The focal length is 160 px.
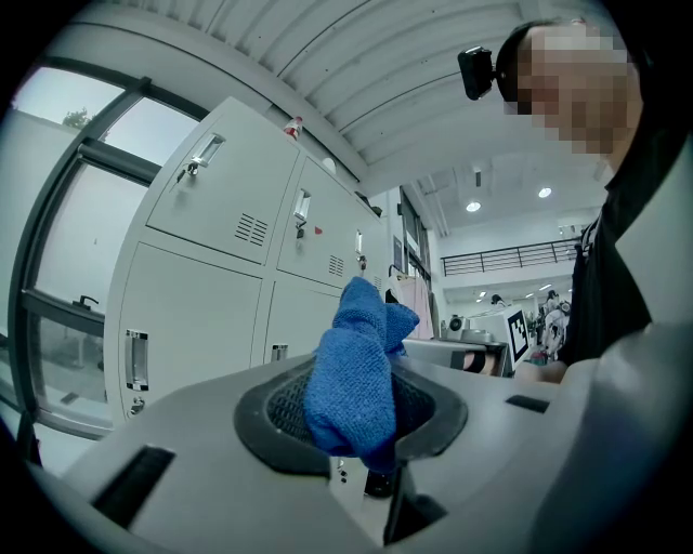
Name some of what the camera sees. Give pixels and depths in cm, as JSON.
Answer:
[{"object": "lockers", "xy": [218, 218], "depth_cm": 28.0}]

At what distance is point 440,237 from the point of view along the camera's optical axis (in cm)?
579.3

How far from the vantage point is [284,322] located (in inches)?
14.99

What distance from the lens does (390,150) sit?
1.36m

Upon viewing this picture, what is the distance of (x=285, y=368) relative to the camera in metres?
0.08

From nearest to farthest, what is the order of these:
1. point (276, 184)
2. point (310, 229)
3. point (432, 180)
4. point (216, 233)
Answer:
point (216, 233), point (276, 184), point (310, 229), point (432, 180)

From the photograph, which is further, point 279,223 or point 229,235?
point 279,223

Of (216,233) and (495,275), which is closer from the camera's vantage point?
(216,233)

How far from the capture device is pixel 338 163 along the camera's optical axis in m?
1.36

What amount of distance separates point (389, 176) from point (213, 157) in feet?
5.04

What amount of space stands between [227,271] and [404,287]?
4.672 ft

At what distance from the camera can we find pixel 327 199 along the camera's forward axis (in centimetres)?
55.6

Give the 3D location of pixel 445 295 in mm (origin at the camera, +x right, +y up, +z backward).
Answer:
(3884, -819, -5820)

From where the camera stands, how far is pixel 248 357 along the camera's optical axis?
298 millimetres

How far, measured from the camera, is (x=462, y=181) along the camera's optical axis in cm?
348.3

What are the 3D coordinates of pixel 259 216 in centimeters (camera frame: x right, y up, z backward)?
(-21.1, 14.1, -35.7)

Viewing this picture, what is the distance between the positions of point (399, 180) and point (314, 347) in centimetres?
164.2

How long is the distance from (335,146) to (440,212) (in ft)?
15.65
